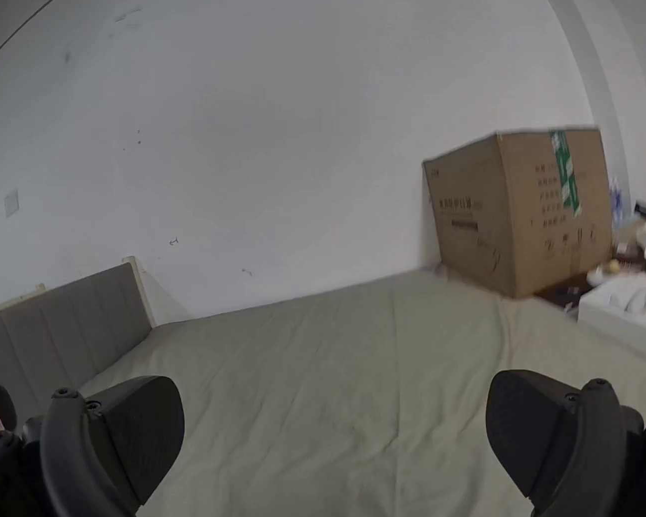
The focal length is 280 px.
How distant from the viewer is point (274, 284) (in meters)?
1.322

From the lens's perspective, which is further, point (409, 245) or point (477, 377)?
point (409, 245)

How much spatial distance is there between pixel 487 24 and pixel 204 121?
1.640 meters

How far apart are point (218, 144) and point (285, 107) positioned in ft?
1.171

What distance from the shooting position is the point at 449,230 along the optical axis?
1.145m

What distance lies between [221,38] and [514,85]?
1.579 m

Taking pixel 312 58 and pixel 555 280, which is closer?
pixel 555 280

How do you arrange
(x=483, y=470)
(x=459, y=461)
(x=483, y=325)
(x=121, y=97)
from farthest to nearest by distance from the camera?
(x=121, y=97)
(x=483, y=325)
(x=459, y=461)
(x=483, y=470)

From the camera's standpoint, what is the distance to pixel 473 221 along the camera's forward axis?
3.006 feet

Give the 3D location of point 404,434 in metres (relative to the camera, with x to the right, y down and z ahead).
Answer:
(0.131, 0.291, 0.401)

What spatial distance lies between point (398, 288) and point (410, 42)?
1.209 meters

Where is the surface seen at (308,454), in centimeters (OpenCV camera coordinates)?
(-2.6, 32.6, 40.3)

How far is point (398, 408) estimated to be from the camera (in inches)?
18.46

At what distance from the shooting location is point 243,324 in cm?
109.2

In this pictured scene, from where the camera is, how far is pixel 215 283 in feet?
4.314

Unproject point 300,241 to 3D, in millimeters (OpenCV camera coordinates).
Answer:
(-100, -75, 1292)

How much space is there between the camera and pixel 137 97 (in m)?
1.134

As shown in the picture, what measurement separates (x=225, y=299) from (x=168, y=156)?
0.754m

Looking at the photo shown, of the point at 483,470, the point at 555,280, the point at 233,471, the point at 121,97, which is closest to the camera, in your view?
the point at 483,470

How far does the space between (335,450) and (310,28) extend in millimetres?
1605

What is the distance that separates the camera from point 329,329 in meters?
0.890

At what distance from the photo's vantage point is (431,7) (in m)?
1.053

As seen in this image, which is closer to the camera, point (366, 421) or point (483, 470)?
point (483, 470)
